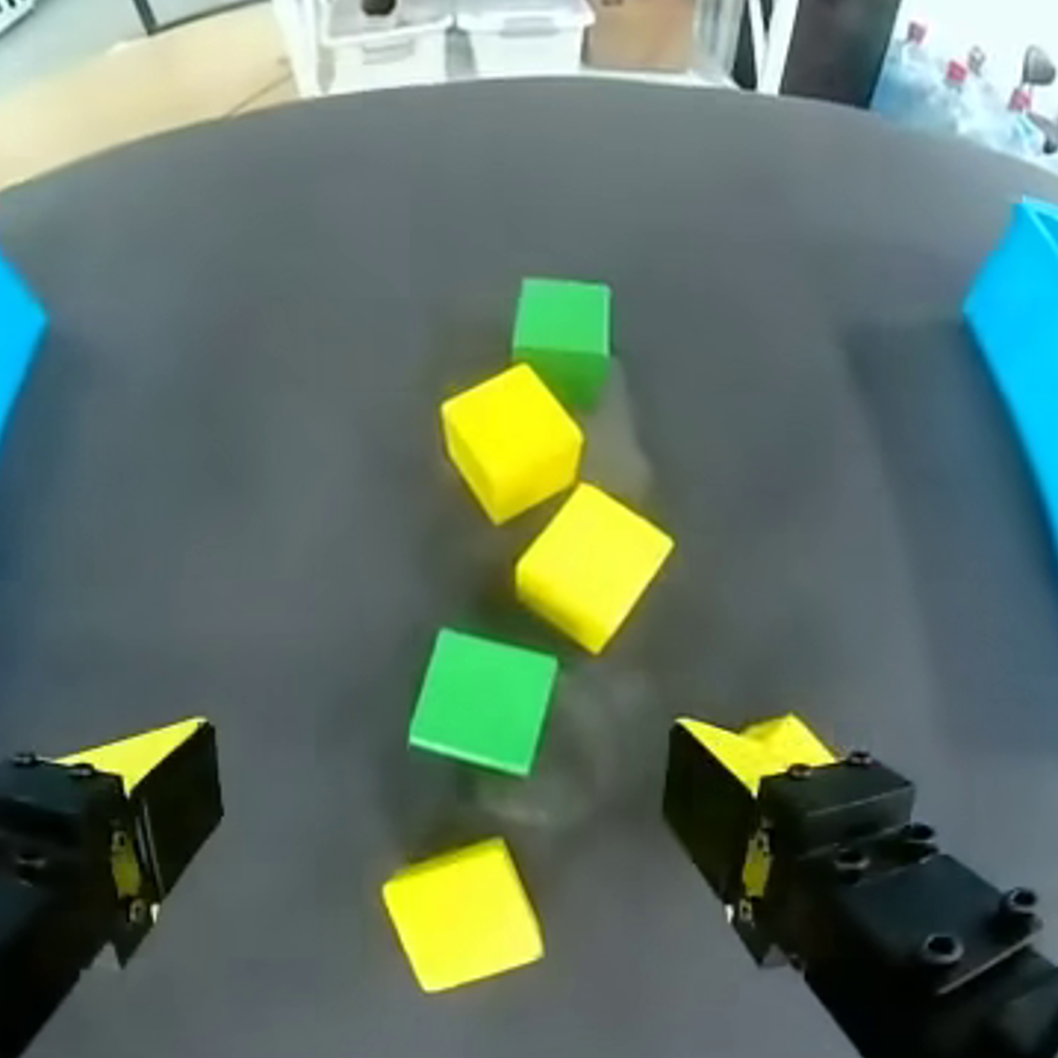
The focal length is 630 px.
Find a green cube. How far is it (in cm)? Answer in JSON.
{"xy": [481, 699], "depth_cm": 13.6}
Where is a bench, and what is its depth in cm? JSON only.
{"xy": [154, 213], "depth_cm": 27.8}
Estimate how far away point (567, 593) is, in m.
0.147
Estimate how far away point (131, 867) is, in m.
0.069
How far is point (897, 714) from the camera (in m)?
0.151
